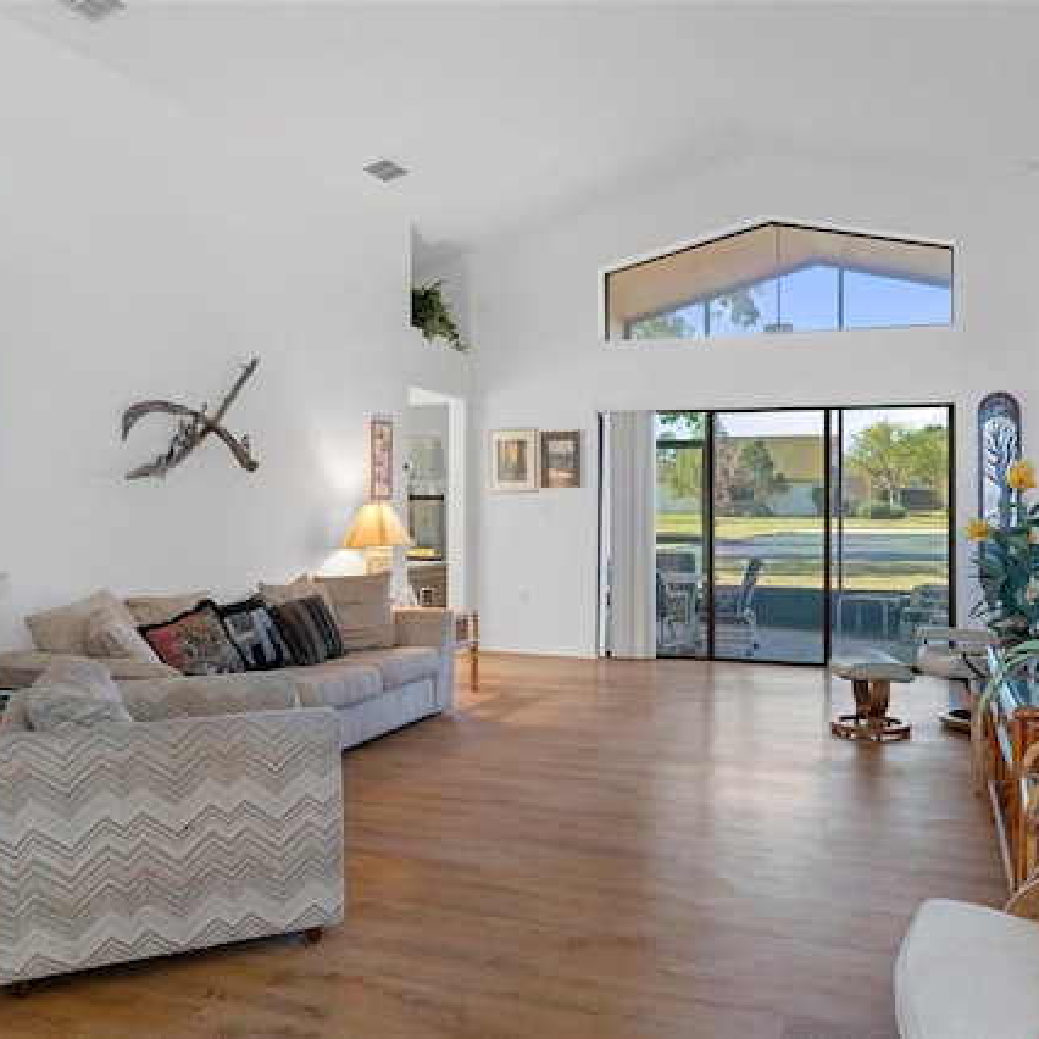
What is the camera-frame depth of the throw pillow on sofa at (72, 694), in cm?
265.0
